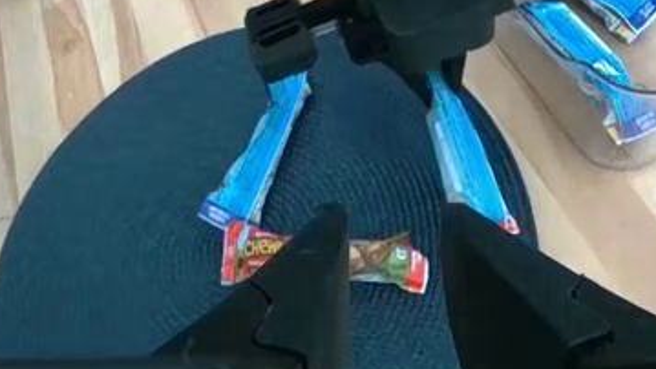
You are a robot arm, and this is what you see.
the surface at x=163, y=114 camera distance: 18.7 inches
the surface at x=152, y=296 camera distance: 16.0 inches
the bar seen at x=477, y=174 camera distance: 14.2 inches
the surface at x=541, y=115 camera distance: 15.5 inches
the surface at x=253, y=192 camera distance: 16.0 inches
